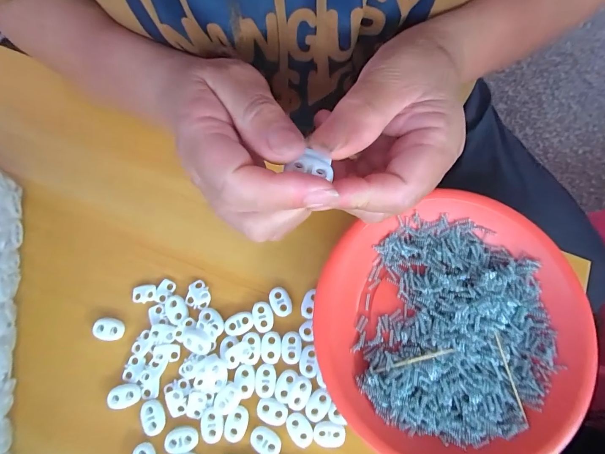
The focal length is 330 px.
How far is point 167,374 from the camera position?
0.243m

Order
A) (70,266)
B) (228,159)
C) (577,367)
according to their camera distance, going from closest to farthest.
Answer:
(228,159) < (577,367) < (70,266)

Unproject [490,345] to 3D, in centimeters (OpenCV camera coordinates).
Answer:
(13.7, 8.6, 24.2)

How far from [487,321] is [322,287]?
0.414 feet

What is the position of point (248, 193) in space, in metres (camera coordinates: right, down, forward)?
(-0.021, -0.013, 0.129)

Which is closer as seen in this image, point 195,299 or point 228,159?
point 228,159

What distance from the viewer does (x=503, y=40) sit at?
20.6cm

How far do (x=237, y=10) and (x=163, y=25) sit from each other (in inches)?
1.79

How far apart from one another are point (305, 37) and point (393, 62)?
70 millimetres

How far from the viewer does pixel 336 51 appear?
0.193m

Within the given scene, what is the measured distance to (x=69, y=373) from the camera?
0.242 meters

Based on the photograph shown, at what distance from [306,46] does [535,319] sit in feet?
0.830

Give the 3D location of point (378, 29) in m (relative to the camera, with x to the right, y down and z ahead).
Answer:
(0.046, -0.119, 0.199)

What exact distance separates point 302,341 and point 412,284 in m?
0.095

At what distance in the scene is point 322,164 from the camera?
14.6 cm

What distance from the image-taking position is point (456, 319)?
244mm

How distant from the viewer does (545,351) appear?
0.789 feet

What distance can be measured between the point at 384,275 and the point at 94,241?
237mm

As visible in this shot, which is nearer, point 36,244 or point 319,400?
point 319,400

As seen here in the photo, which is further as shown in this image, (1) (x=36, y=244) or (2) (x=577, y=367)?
(1) (x=36, y=244)

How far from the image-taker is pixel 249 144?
0.144 meters

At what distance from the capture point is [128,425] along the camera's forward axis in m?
0.237

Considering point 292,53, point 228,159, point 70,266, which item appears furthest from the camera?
point 70,266
